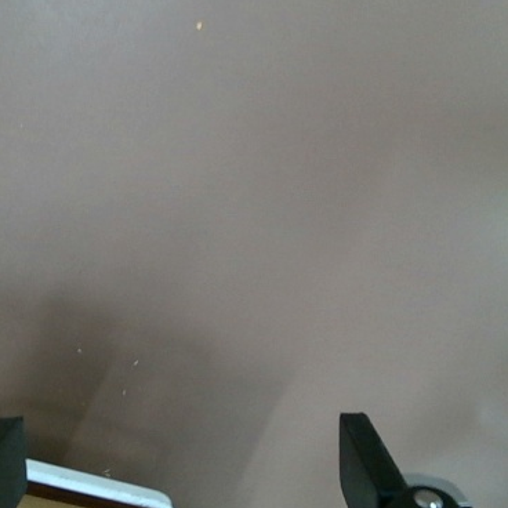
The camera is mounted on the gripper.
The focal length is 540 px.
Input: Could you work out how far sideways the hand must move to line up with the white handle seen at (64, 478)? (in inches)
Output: Should be 3.6 in to the left.
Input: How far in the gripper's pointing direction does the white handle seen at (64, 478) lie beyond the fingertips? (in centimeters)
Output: The white handle seen at (64, 478) is 18.1 cm ahead.
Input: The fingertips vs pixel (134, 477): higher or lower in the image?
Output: The fingertips are higher in the image.
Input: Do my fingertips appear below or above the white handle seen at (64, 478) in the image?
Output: The fingertips appear above the white handle seen at (64, 478) in the image.
